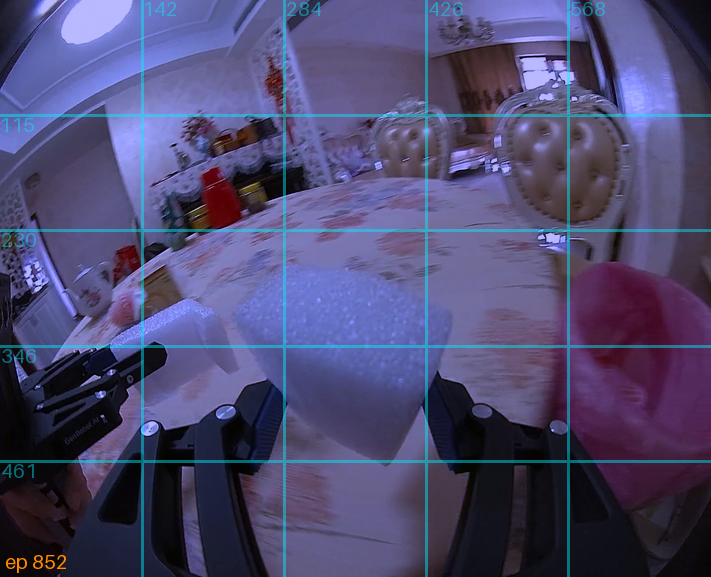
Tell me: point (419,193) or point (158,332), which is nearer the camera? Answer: Point (158,332)
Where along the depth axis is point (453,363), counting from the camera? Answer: 7.7 inches
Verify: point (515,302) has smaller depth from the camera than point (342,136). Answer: Yes
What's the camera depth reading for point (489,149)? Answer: 163.9 inches
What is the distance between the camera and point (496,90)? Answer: 141.6 inches
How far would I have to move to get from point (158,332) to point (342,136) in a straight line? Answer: 151.5 inches
